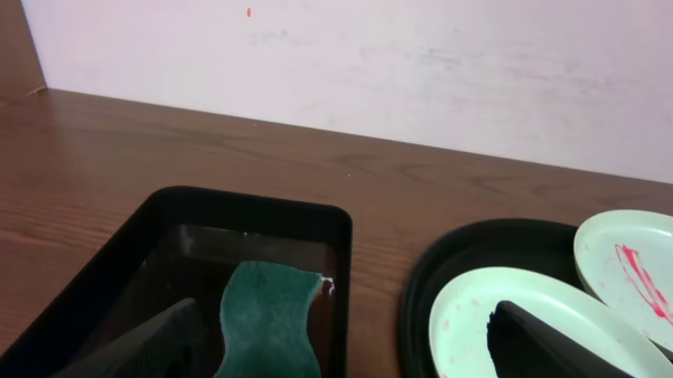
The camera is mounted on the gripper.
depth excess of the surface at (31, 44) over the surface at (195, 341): 19.7 in
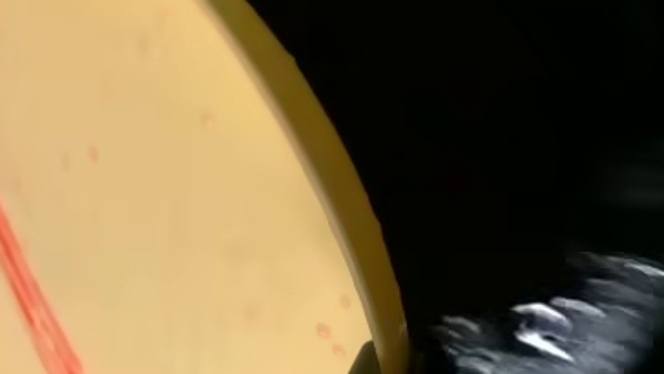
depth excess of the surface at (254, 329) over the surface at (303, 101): 1.1 in
